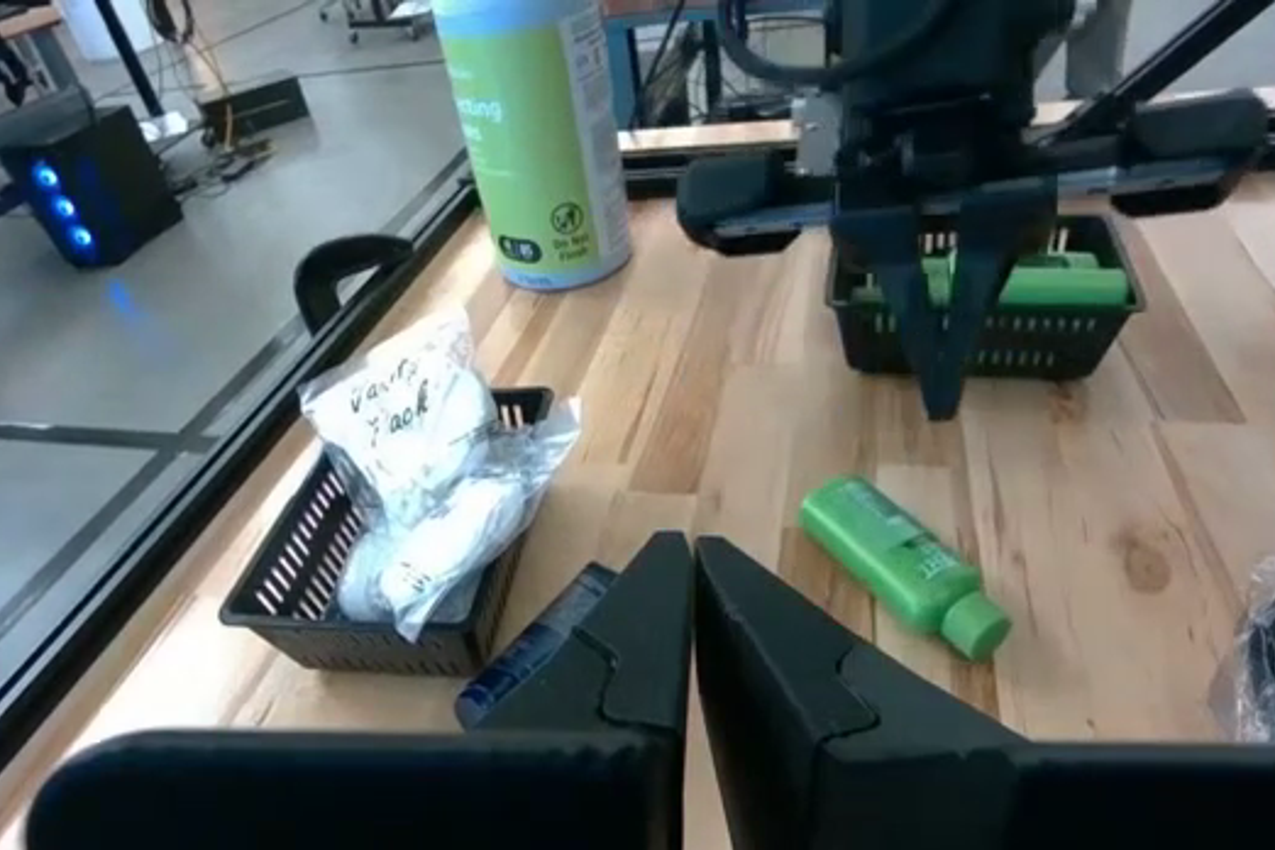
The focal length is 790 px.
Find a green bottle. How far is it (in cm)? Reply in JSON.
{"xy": [902, 560], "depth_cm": 33.0}
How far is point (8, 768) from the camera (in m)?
0.35
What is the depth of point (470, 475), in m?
0.36
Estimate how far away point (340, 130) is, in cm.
434.7
